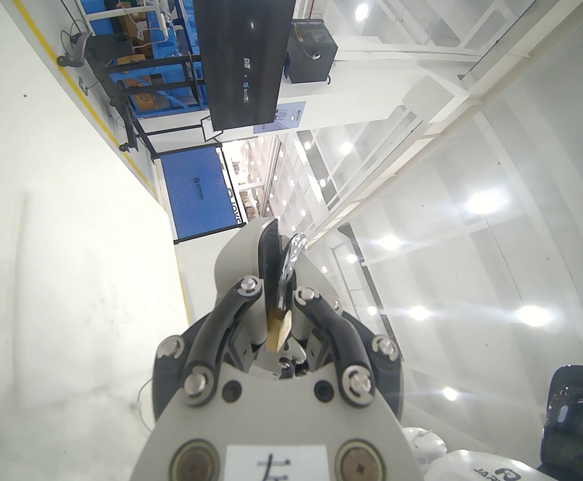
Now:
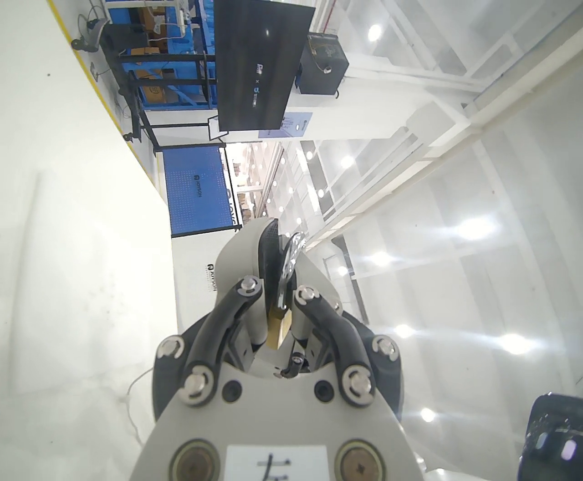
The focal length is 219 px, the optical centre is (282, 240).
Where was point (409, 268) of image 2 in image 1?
[419, 249]
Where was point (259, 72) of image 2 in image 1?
[247, 66]
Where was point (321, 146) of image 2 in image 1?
[318, 135]
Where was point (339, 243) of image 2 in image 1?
[345, 231]
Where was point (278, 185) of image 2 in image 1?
[279, 179]
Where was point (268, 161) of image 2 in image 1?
[267, 156]
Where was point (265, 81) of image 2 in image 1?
[254, 75]
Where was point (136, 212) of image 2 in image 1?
[133, 221]
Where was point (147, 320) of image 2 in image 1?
[154, 326]
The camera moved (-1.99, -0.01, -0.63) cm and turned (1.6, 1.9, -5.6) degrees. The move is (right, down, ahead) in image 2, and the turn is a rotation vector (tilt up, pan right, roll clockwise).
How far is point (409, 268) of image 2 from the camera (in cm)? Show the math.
Match in image 1: (419, 249)
Lens distortion: small
Corrected for the turn = (419, 249) rotated by (-1.6, -1.9, 5.6) degrees = (408, 268)
Disparity in x = 408 - 409 = -1 px, too small to triangulate
Estimated depth ≈ 448.9 cm
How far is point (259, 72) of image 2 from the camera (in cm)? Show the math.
Match in image 1: (247, 66)
Lens distortion: too large to triangulate
Estimated depth ≈ 174.3 cm
